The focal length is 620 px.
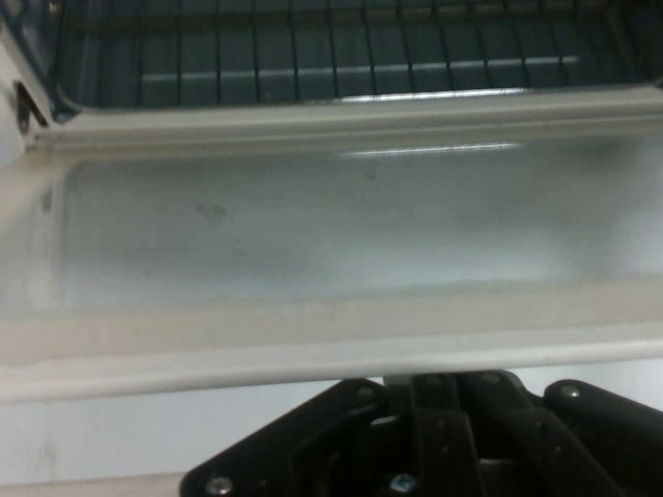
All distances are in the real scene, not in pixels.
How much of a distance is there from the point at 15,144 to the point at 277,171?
0.494ft

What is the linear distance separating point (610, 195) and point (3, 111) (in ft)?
1.16

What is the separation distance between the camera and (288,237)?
15.29 inches

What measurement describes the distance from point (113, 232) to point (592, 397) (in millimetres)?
319

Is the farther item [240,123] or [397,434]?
[240,123]

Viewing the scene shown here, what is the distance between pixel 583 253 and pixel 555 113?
8.6 centimetres

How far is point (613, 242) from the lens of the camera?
15.27 inches

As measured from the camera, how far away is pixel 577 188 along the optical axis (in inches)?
15.85

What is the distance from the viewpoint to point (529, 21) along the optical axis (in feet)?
1.40

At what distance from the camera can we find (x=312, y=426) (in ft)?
0.39

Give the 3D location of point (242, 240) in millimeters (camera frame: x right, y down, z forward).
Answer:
(-55, -4, 387)

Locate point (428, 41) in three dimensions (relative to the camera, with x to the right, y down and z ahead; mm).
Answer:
(64, -137, 419)

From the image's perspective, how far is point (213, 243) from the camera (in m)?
0.39

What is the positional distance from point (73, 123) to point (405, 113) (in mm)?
187

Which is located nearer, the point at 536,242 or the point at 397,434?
the point at 397,434

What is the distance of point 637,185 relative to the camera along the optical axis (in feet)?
1.32

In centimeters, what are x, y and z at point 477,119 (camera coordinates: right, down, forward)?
(8.6, -7.6, 37.3)

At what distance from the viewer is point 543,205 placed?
15.67 inches

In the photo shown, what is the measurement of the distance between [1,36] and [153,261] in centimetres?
14.8

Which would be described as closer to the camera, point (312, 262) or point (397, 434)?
point (397, 434)

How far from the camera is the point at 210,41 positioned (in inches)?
16.34
